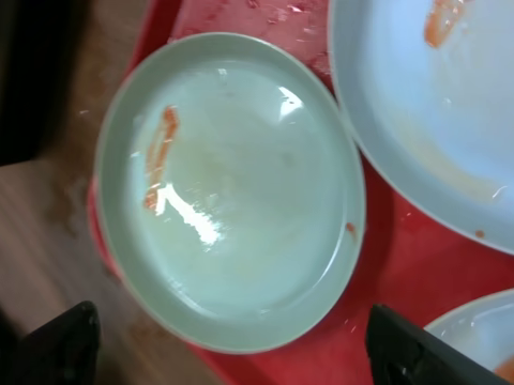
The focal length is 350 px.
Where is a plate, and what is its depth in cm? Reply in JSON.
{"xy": [231, 208], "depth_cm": 21.8}
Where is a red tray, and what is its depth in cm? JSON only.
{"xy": [426, 271], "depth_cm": 16.7}
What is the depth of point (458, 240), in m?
0.159
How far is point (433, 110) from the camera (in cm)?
15.5
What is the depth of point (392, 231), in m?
0.173
